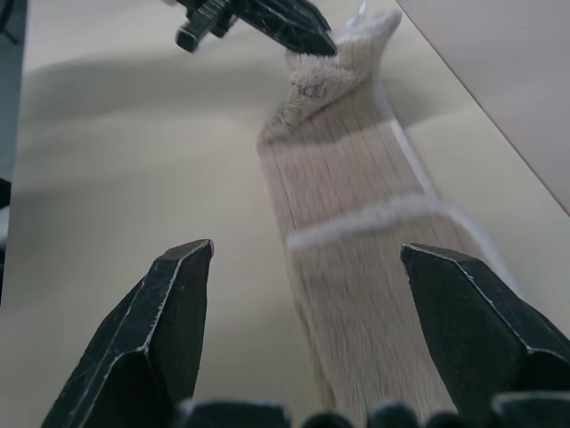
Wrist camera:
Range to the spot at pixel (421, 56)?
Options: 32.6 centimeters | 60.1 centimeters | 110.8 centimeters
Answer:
32.6 centimeters
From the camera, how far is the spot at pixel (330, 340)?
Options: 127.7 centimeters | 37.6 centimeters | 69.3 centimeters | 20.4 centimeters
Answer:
20.4 centimeters
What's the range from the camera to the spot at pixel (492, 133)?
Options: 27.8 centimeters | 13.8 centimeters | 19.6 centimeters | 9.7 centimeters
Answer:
27.8 centimeters
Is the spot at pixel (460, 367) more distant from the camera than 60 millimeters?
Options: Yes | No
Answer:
Yes
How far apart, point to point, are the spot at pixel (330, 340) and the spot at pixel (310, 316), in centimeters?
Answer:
1.8 centimeters
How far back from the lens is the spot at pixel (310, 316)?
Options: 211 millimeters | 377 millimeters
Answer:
211 millimeters
